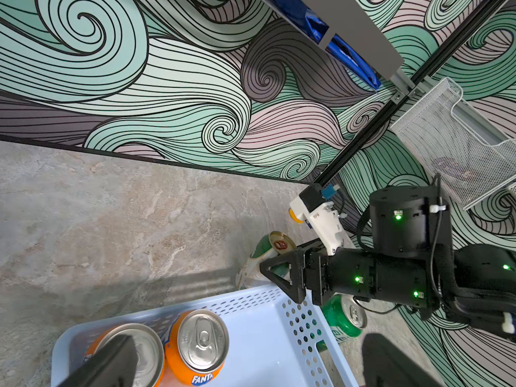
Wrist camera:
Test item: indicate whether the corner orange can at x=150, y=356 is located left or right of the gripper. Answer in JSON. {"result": "left"}
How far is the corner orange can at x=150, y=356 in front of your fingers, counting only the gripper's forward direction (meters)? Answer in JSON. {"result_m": 0.064}
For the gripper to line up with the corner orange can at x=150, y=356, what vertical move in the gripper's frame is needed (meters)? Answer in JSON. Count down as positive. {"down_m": 0.105}
